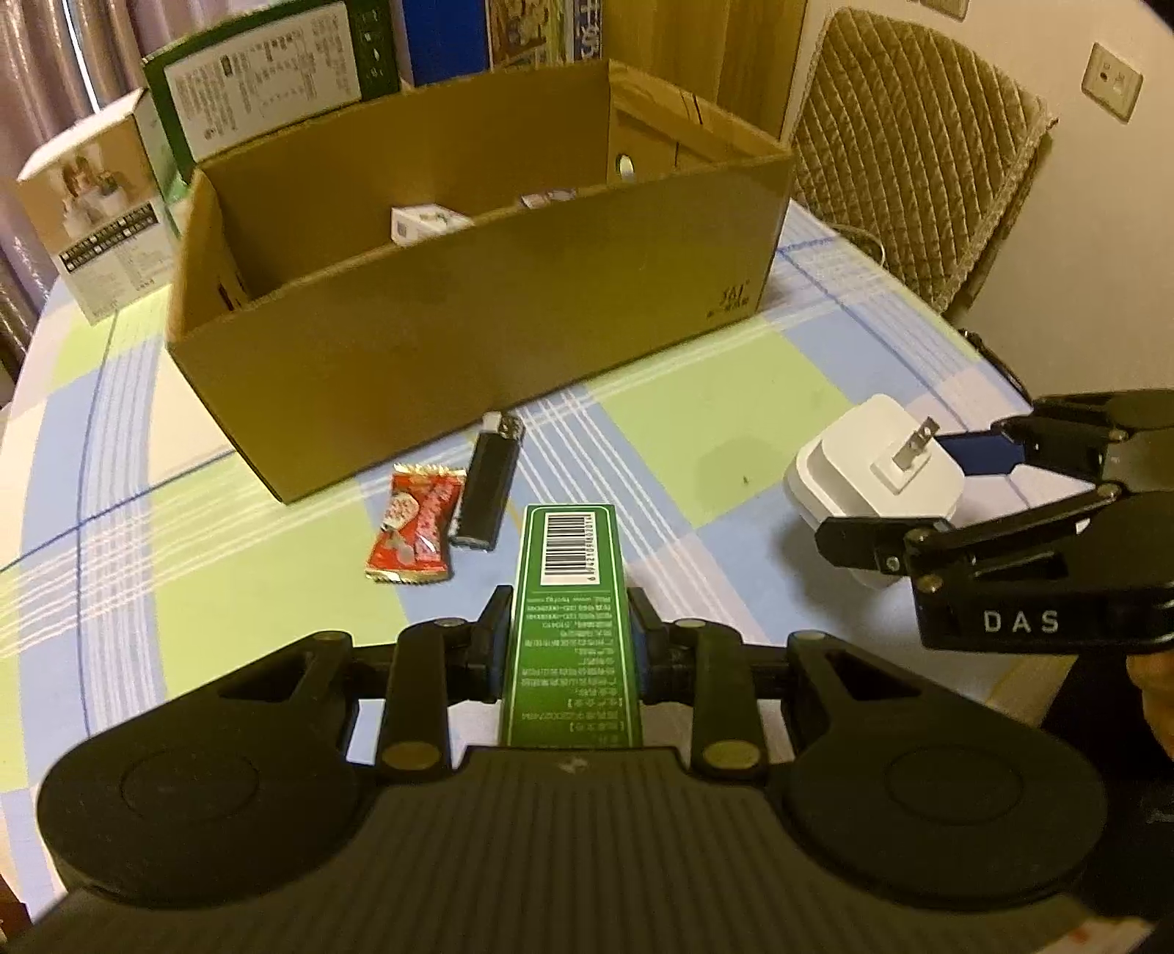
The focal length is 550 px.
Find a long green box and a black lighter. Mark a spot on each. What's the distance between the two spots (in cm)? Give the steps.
Long green box: pixel (572, 693), depth ≈ 10.7 cm
Black lighter: pixel (499, 442), depth ≈ 29.5 cm
Difference across the image ≈ 7.3 cm
Depth difference = 29.5 - 10.7 = 18.8 cm
Total distance = √(difference across the image² + depth difference²) = √(7.3² + 18.8²) = 20.2 cm
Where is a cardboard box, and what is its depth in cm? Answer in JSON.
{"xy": [332, 346], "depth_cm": 21.7}
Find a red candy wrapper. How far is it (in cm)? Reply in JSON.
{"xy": [409, 551], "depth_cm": 25.2}
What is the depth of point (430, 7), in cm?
35.2
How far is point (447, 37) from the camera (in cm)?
37.7
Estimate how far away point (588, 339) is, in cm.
30.0
